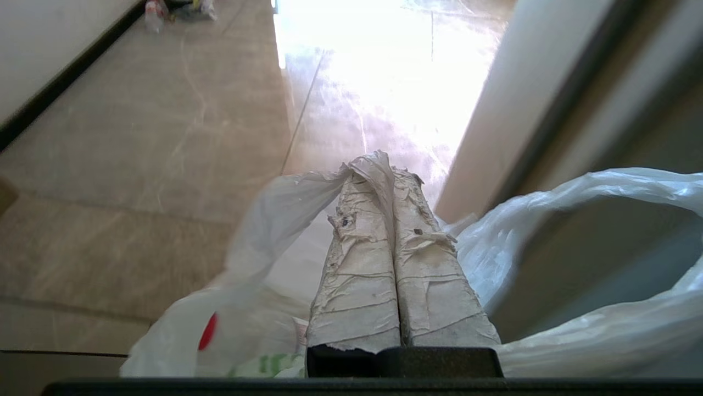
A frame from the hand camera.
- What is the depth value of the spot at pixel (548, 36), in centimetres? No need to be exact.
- 30 centimetres.
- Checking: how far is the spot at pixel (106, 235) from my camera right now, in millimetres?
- 823 millimetres or so.
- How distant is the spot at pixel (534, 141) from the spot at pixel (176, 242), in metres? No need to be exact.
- Roughly 0.78 metres in a straight line.
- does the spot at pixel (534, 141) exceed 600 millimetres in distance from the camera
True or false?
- false
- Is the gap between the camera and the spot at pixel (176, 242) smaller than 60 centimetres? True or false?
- false
